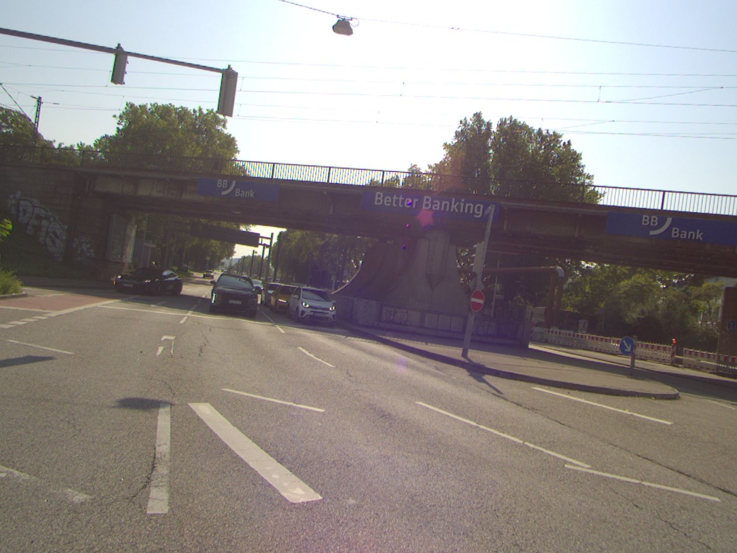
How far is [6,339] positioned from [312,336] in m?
8.87

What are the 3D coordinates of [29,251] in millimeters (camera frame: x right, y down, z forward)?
(-19759, -1369, 31192)

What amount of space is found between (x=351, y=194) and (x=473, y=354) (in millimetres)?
12764

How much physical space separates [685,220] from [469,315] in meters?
9.60

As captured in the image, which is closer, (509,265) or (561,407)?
(561,407)

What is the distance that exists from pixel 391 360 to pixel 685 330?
3046 centimetres

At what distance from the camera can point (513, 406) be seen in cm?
868

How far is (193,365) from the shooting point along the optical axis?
869cm

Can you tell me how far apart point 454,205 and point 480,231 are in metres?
3.72

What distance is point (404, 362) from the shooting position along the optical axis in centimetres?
1286

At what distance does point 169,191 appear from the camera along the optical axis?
30668mm

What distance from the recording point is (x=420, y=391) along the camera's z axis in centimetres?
885

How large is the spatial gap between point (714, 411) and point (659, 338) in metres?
26.6

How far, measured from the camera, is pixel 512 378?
39.6 ft

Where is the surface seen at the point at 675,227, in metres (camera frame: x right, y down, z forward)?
(12.64, -1.92, 20.54)

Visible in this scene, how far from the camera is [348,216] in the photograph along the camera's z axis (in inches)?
1050

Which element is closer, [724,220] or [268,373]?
[268,373]

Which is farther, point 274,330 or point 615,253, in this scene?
point 615,253

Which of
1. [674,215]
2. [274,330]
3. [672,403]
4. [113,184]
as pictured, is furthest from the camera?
[113,184]

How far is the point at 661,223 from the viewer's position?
817 inches

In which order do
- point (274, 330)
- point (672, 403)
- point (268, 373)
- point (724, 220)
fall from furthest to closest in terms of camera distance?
point (724, 220) → point (274, 330) → point (672, 403) → point (268, 373)

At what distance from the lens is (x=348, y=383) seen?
346 inches

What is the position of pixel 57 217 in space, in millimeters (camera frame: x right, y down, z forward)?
(-18575, -3368, 31945)
